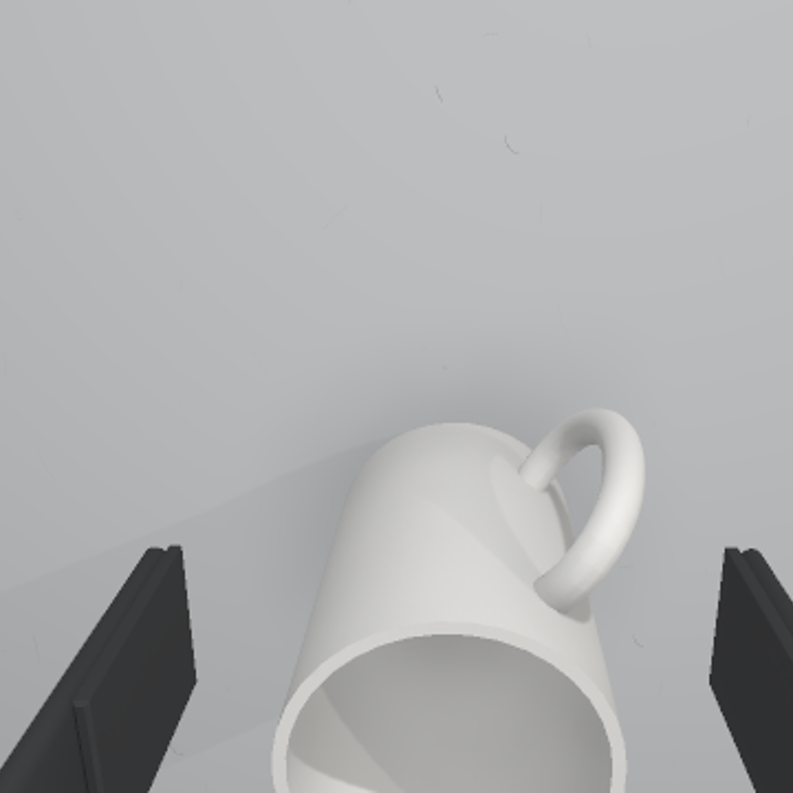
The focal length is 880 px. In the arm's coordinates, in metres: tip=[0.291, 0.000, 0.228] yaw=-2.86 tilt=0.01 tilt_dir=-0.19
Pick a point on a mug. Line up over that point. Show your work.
Mug: at (474, 571)
Going straight down, the gripper lands at: (460, 335)
Offset right in the picture ≈ 0.004 m
Offset up in the picture ≈ -0.029 m
Picture right, in the arm's axes = (cos(yaw), sin(yaw)) = (cos(-2.86), sin(-2.86)) = (-0.961, -0.278)
Picture up, in the arm's axes = (-sin(yaw), cos(yaw)) = (0.278, -0.961)
Move = offset right × picture right + offset up × picture up = 0.004 × (-0.961, -0.278) + (-0.029) × (0.278, -0.961) = (-0.012, 0.027) m
Target = tip + move = (0.291, 0.000) + (-0.012, 0.027) = (0.279, 0.027) m
Distance to move = √((-0.012)² + 0.027²) = 0.030 m
Already lined up (within 0.02 m)? 0.030 ≥ 0.02, so no
